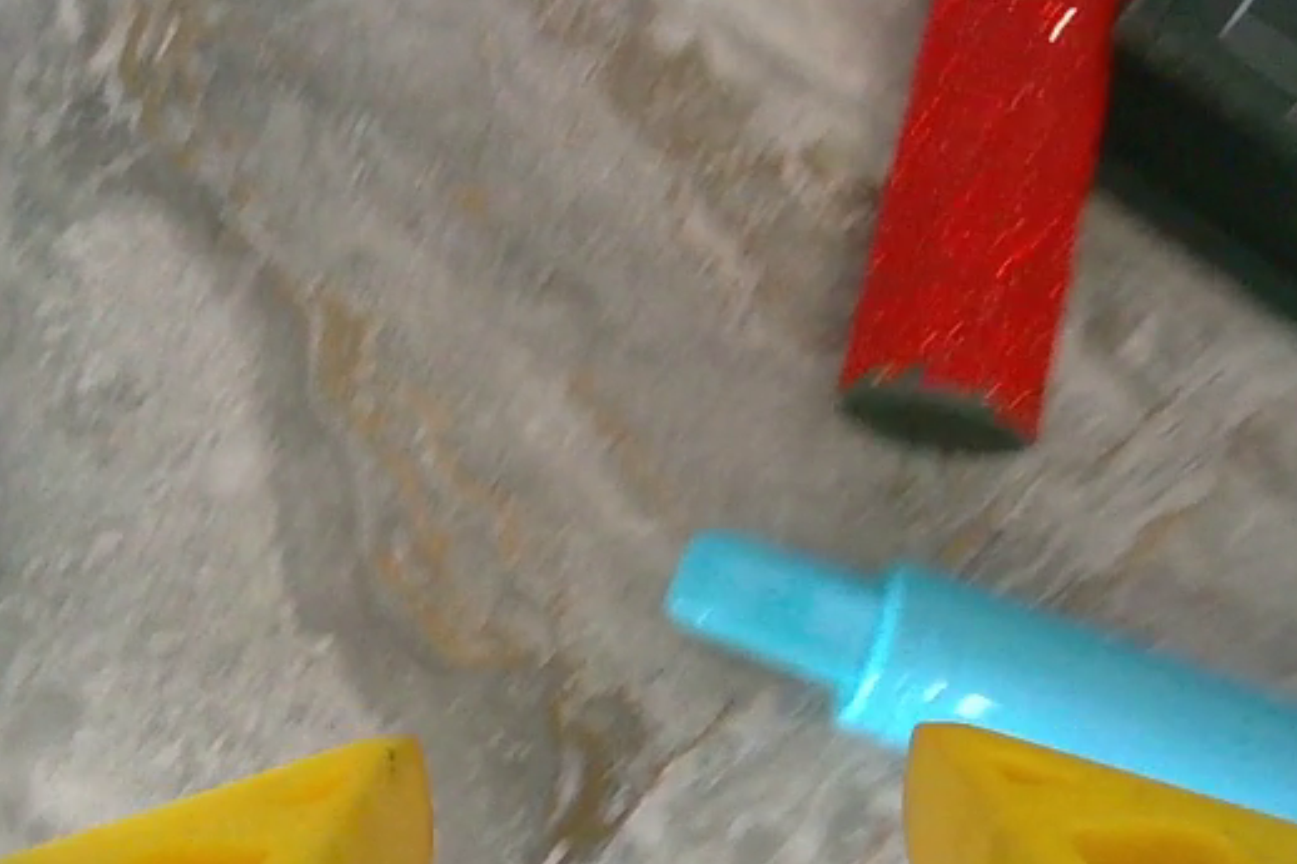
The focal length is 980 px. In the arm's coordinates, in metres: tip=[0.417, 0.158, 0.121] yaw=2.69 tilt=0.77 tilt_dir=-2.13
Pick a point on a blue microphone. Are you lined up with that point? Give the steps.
Blue microphone: at (1080, 687)
Spot straight below the gripper: (615, 758)
Gap right in the picture ≈ 0.077 m
Gap up in the picture ≈ 0.010 m
Picture right, in the arm's axes = (cos(yaw), sin(yaw)) = (cos(2.69), sin(2.69)) = (-0.900, 0.436)
Picture up, in the arm's axes = (-sin(yaw), cos(yaw)) = (-0.436, -0.900)
Move = gap right × picture right + gap up × picture up = 0.077 × (-0.900, 0.436) + 0.010 × (-0.436, -0.900) = (-0.074, 0.025) m
New position = tip + move = (0.417, 0.158) + (-0.074, 0.025) = (0.343, 0.183) m
Length of the move = √((-0.074)² + 0.025²) = 0.078 m
Lined up (within 0.02 m)? 0.078 ≥ 0.02, so no
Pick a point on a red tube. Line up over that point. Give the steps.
Red tube: at (992, 108)
Spot straight below the gripper: (615, 758)
Gap right in the picture ≈ 0.071 m
Gap up in the picture ≈ 0.118 m
Picture right, in the arm's axes = (cos(yaw), sin(yaw)) = (cos(2.69), sin(2.69)) = (-0.900, 0.436)
Picture up, in the arm's axes = (-sin(yaw), cos(yaw)) = (-0.436, -0.900)
Move = gap right × picture right + gap up × picture up = 0.071 × (-0.900, 0.436) + 0.118 × (-0.436, -0.900) = (-0.115, -0.075) m
New position = tip + move = (0.417, 0.158) + (-0.115, -0.075) = (0.302, 0.083) m
Length of the move = √((-0.115)² + (-0.075)²) = 0.137 m
Lined up already (within 0.02 m)? 0.137 ≥ 0.02, so no
